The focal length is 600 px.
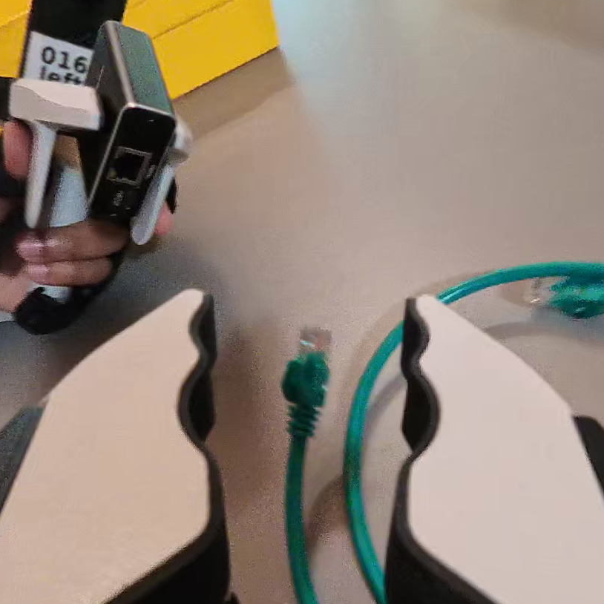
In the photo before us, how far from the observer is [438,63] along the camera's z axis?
0.42 m

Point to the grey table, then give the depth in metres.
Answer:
[563, 114], 0.336 metres

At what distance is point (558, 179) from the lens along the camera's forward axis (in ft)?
0.99

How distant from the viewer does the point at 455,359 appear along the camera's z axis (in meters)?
0.10

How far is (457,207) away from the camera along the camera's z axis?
12.16 inches

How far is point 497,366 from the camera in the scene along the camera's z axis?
0.10m
